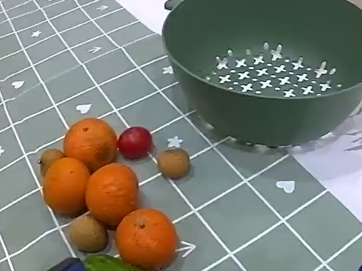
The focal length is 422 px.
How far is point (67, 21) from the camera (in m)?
0.52
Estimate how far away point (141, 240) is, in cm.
27.1
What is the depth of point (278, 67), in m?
0.44
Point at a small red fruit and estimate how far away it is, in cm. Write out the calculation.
Pixel: (135, 142)
Opposite edges: (118, 149), (152, 137)
Size in the image = sqrt((152 - 118)**2 + (149 - 137)**2) = 36 px
True size ~ 3.0 cm
Depth = focal length * true size / size in the image = 422 * 3.0 / 36 = 35.2 cm
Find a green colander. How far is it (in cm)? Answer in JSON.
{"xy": [274, 66], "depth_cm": 44.2}
